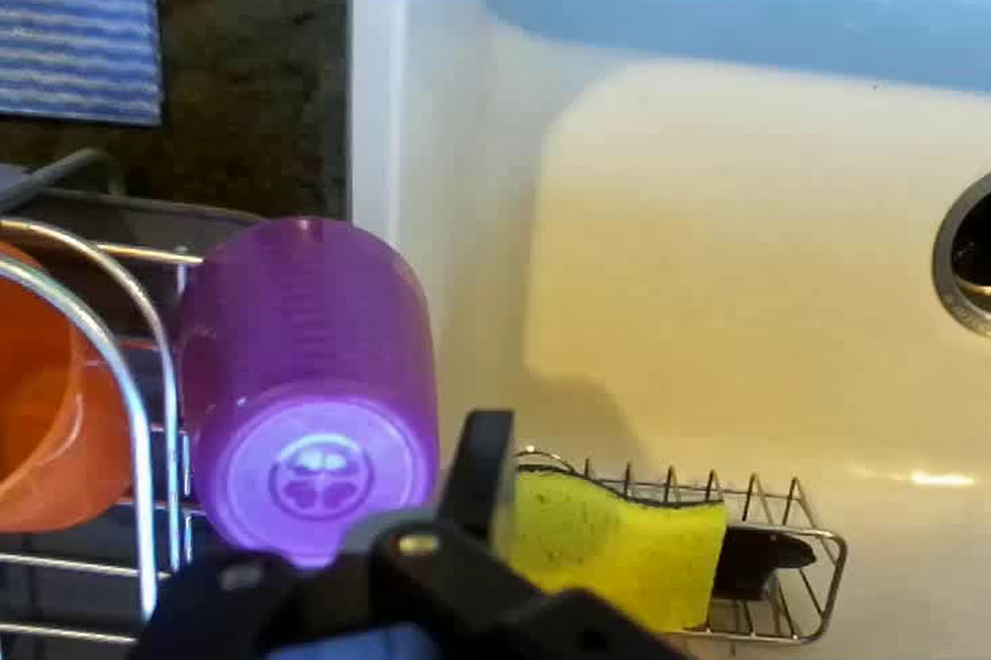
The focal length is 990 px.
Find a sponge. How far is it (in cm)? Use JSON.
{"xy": [619, 549], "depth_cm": 47.5}
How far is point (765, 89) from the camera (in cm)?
56.1
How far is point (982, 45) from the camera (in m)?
0.552
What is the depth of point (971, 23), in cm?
54.2
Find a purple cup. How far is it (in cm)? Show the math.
Pixel: (307, 341)
Edges: (181, 405), (434, 377)
Apparent size = sqrt((434 - 181)^2 + (405 - 377)^2) = 255 px
Actual size: about 6.4 cm
Depth = focal length * actual size / apparent size = 990 * 6.4 / 255 = 24.8 cm
